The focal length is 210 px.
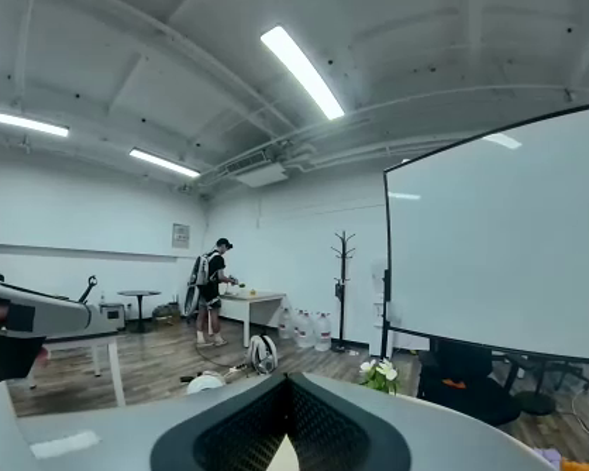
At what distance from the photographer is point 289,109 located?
3066mm

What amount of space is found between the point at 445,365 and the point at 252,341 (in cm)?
185.9

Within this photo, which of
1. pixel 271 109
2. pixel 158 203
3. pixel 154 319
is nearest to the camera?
pixel 271 109

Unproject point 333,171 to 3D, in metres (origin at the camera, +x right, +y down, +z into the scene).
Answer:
(0.650, -1.092, 3.581)

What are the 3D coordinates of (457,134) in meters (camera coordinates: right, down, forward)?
(1.871, -1.231, 2.083)

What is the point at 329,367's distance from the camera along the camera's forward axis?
216.1cm

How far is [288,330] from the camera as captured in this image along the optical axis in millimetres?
3249

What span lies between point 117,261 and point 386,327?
459.0 cm

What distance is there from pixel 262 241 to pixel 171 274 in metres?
2.27

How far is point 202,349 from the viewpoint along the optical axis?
8.481ft

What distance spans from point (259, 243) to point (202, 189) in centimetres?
229.1

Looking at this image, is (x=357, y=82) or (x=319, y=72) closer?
(x=319, y=72)

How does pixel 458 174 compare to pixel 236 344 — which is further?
pixel 236 344

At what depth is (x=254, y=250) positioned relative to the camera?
4187 mm

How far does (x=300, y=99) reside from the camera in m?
2.87

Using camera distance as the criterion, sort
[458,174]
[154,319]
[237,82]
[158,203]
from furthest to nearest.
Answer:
[158,203] > [154,319] > [237,82] > [458,174]

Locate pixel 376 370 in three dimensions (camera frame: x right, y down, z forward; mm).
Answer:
(217, 341, 462)

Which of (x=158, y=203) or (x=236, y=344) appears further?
(x=158, y=203)

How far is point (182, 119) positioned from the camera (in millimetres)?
2958

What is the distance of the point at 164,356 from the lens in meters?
2.20

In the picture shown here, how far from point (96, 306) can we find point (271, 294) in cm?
332.6

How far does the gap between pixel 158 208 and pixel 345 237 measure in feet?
12.90

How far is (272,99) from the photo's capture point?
2.86 meters
